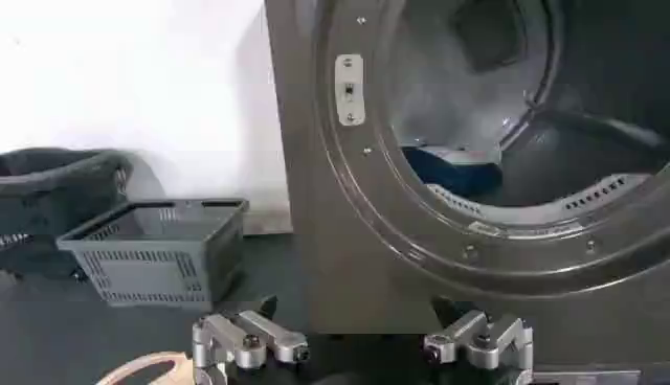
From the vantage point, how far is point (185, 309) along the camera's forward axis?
1.556ft

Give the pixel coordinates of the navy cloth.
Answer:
(445,167)

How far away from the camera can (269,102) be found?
58.8 centimetres

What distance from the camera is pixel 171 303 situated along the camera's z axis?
0.478 metres

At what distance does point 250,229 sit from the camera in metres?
0.681

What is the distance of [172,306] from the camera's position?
480 millimetres

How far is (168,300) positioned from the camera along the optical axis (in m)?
0.478
